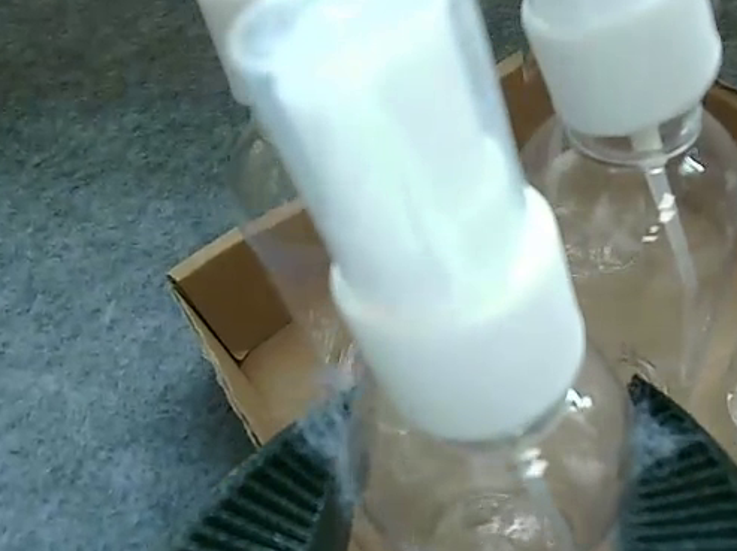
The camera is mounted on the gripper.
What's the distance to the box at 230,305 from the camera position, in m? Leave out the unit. 0.203
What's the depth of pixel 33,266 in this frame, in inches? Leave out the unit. 10.0
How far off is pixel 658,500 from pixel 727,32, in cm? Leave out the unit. 22.5
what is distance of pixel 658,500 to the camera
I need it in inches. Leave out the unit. 3.5
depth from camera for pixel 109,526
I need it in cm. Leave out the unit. 18.9
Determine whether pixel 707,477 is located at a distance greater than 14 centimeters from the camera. No
